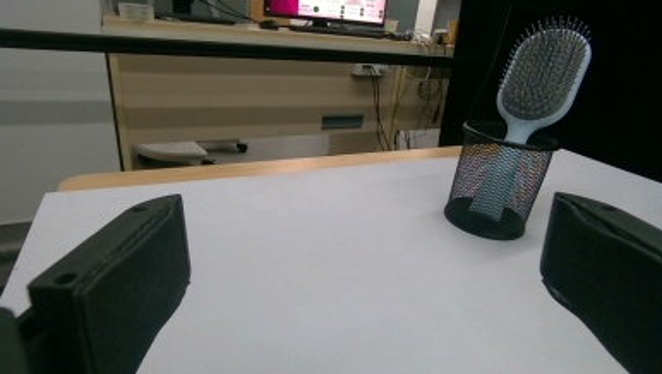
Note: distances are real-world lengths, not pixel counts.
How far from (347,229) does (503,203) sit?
150 mm

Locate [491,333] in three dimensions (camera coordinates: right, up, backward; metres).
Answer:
(0.107, -0.098, -0.249)

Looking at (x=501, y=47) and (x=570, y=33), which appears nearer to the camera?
(x=570, y=33)

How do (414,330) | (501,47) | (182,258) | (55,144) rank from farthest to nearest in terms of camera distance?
(501,47), (55,144), (414,330), (182,258)

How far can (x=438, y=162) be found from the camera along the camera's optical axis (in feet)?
1.850

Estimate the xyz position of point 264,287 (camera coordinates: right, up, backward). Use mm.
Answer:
(-48, -72, -268)

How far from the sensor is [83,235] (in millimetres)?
301

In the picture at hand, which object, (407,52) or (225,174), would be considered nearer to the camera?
(225,174)

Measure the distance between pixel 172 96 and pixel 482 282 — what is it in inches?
50.95

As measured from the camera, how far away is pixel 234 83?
1.397 m

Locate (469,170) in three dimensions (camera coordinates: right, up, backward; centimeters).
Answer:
(13.4, 1.6, -36.5)

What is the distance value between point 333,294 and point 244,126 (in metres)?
1.320

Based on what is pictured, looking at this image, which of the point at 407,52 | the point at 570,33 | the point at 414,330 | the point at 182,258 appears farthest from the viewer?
the point at 407,52

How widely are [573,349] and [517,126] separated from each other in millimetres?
216

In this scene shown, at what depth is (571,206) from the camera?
3.29 inches

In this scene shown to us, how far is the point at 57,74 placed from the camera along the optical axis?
3.637ft

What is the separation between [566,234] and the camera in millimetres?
84

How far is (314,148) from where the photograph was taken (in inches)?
92.09

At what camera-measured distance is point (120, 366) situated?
0.063 meters

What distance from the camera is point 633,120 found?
39.93 inches

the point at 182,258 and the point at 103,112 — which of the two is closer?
the point at 182,258

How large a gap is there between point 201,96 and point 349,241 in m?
1.205
